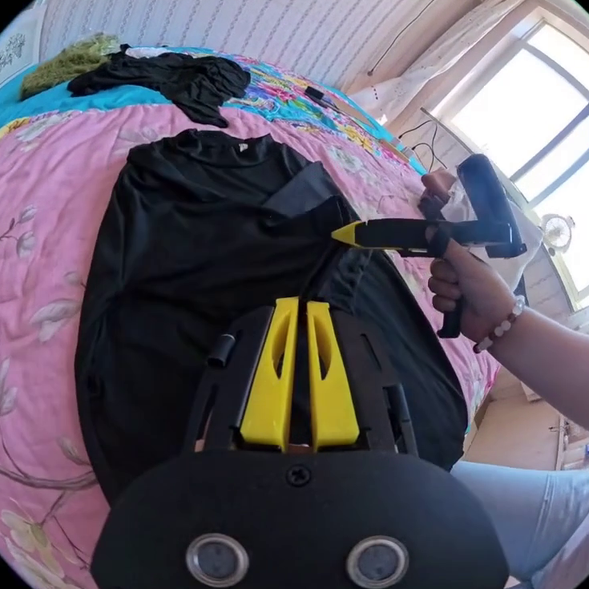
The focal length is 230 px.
Of the dark green short sleeve shirt at pixel [185, 250] and pixel [163, 370], the one sitting further away is the dark green short sleeve shirt at pixel [185, 250].
The distance from the camera to pixel [172, 322] is 21.3 centimeters.
The distance between the lens and pixel [244, 158] is 38.2 centimeters.
The camera's distance to pixel [267, 132] is greater than its distance to pixel [433, 374] by 12.7 centimeters.
From the viewpoint of this photo, pixel [434, 349] is 36.2 centimeters away.
Pixel [414, 310] appears at a camera distance of 37.7 centimeters.
Taking depth into account, pixel [433, 374] and the dark green short sleeve shirt at pixel [185, 250] are 44.4 centimeters apart.
In the real scene, pixel [244, 158] and pixel [434, 349] are separated by 51.1 centimeters, point to point.
